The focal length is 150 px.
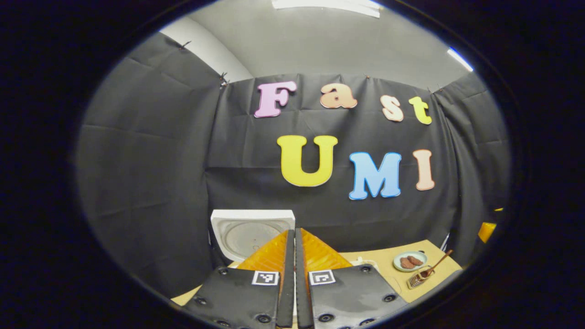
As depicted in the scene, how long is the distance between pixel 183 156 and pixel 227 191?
1.318ft

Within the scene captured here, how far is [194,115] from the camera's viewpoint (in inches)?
30.82

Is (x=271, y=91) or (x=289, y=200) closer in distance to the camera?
(x=289, y=200)

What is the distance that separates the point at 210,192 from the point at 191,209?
21.5 cm

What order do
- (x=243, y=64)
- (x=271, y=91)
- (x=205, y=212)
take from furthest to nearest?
(x=243, y=64), (x=271, y=91), (x=205, y=212)

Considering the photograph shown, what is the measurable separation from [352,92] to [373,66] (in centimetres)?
174.1

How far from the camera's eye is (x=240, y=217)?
376mm

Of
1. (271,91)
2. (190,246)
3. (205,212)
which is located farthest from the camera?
(271,91)

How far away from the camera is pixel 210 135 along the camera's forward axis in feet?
3.145

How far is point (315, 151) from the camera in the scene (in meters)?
0.879

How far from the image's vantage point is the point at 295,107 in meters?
0.933

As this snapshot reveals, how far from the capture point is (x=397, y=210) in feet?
2.464

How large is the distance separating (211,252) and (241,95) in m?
1.446

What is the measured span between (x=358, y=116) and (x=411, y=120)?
461 mm

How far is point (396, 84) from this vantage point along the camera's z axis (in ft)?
2.707

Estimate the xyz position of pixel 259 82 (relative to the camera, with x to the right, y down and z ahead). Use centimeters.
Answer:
(-28.0, -78.8, 100.1)

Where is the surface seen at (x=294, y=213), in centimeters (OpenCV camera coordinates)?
(0.3, 33.0, 85.7)

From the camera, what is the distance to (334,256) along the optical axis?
90 mm

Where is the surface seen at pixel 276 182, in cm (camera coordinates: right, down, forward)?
(-10.7, 11.2, 88.9)

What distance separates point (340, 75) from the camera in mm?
912

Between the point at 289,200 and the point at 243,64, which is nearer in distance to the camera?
the point at 289,200

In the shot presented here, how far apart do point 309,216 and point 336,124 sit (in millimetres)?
672

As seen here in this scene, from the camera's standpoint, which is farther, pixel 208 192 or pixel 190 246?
pixel 208 192
